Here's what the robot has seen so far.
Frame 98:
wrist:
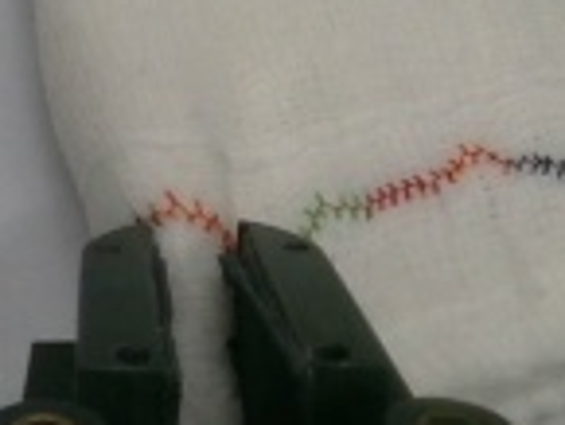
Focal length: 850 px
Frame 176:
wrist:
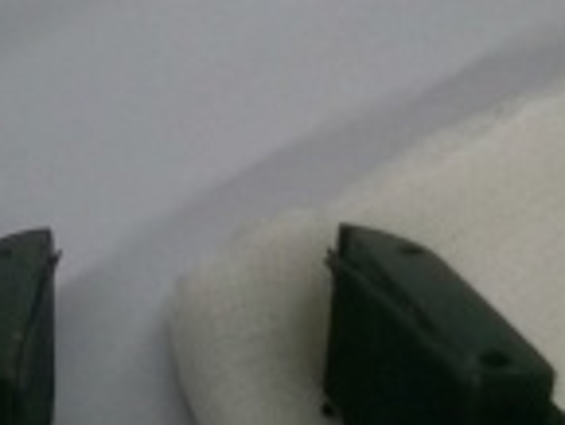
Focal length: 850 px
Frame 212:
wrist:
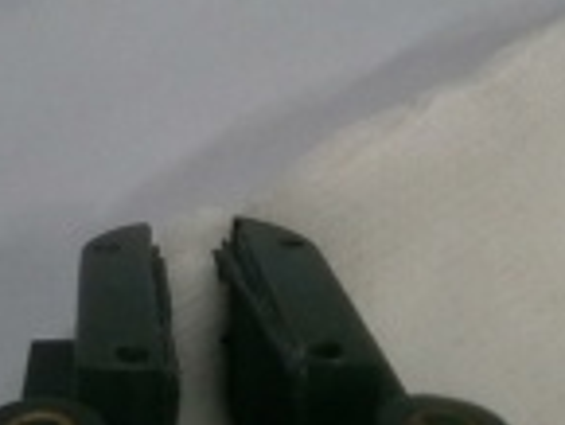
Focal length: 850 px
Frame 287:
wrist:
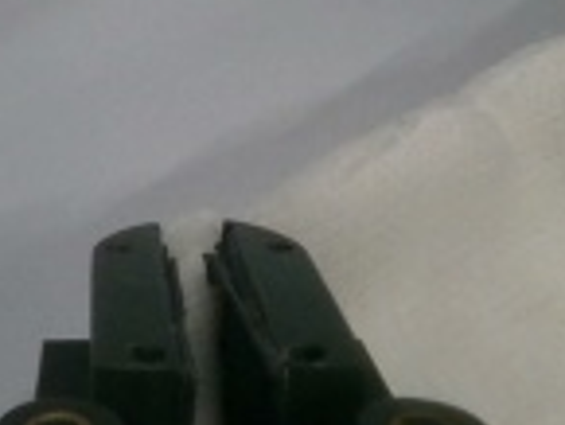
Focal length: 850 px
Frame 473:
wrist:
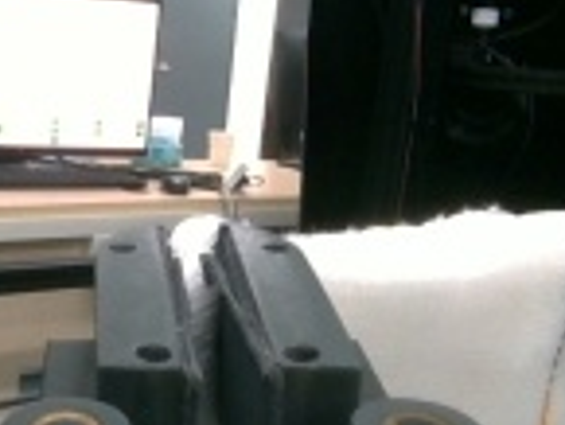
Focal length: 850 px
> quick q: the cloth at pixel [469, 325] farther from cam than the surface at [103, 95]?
No
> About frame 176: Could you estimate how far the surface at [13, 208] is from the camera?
Around 119 mm
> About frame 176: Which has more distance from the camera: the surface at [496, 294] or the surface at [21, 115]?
The surface at [21, 115]
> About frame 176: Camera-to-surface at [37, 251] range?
Around 92 mm
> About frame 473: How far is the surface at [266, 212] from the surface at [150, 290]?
Around 1724 mm
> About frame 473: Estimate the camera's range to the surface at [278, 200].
Around 1861 mm
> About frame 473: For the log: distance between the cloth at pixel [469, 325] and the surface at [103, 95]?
Around 1792 mm
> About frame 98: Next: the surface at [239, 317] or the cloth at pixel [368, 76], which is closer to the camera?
The surface at [239, 317]
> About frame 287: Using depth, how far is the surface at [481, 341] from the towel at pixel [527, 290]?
Around 12 mm
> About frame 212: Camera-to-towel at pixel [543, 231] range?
Around 108 mm
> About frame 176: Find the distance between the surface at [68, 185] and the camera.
Around 124 mm
